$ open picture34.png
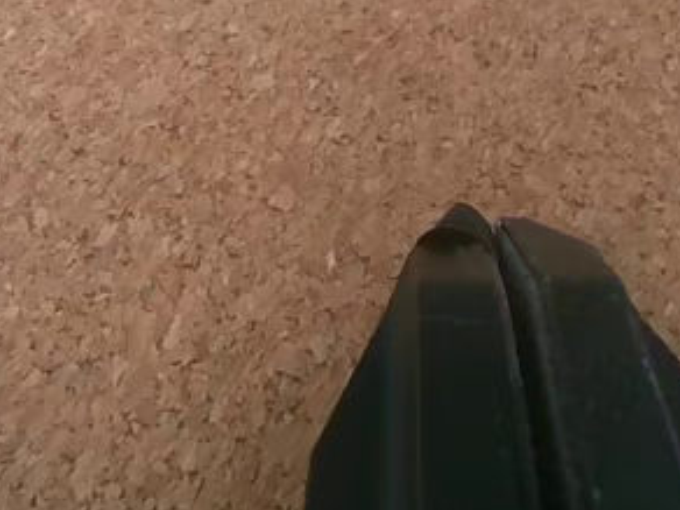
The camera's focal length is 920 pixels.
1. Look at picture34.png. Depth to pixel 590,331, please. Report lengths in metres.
0.074m
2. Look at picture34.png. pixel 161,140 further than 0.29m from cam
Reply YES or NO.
NO
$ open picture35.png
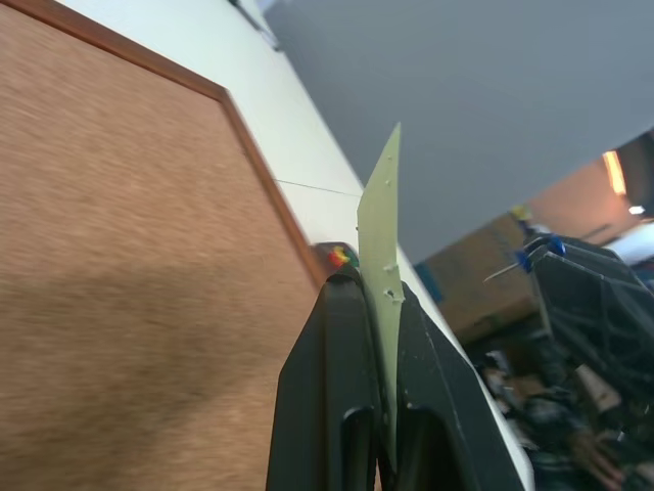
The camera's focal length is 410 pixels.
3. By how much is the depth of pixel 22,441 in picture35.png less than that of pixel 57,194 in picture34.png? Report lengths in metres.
0.028m
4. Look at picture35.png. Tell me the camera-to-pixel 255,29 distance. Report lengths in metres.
0.562m
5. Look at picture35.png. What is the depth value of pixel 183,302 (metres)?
0.159m
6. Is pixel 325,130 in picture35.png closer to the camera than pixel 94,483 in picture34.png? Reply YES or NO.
NO
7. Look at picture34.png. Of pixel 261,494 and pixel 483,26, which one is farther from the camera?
Pixel 483,26
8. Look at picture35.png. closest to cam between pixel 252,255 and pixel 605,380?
Pixel 605,380
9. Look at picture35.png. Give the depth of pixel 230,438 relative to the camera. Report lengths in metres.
0.143m
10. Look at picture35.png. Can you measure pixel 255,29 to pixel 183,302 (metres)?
0.524m
